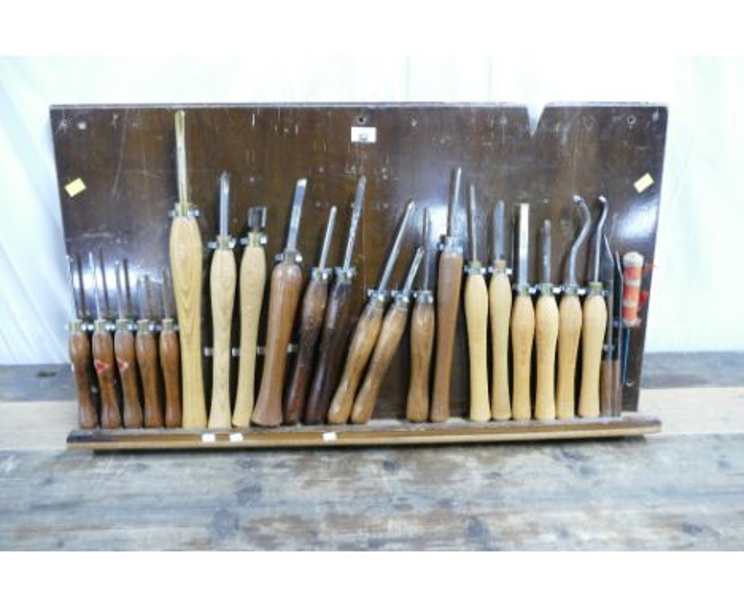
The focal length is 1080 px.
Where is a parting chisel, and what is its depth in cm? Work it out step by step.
Position in the image: (280, 320)
Endpoints: (264, 425), (302, 180)
Span in pixels = sqrt((302 - 264)**2 + (425 - 180)**2) = 248 px
True span ~ 41.3 cm
Depth = focal length * true span / span in pixels = 1080 * 41.3 / 248 = 179.9 cm
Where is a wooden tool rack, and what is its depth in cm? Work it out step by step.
Position in the image: (395, 175)
Endpoints: (61, 204), (652, 228)
Span in pixels = sqrt((652 - 61)**2 + (228 - 204)**2) = 591 px
True span ~ 100.0 cm
Depth = focal length * true span / span in pixels = 1080 * 100.0 / 591 = 182.7 cm
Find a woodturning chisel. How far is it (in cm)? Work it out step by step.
Position in the image: (188, 285)
Endpoints: (182, 110), (194, 425)
Span in pixels = sqrt((194 - 182)**2 + (425 - 110)**2) = 315 px
True span ~ 52.6 cm
Depth = focal length * true span / span in pixels = 1080 * 52.6 / 315 = 180.3 cm
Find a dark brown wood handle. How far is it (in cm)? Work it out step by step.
Position in the image: (445, 331)
Endpoints: (439, 420), (452, 251)
Span in pixels = sqrt((452 - 439)**2 + (420 - 251)**2) = 169 px
True span ~ 28.6 cm
Depth = focal length * true span / span in pixels = 1080 * 28.6 / 169 = 182.8 cm
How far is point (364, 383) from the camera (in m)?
1.836
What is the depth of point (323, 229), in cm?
183.6
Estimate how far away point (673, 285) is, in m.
2.208
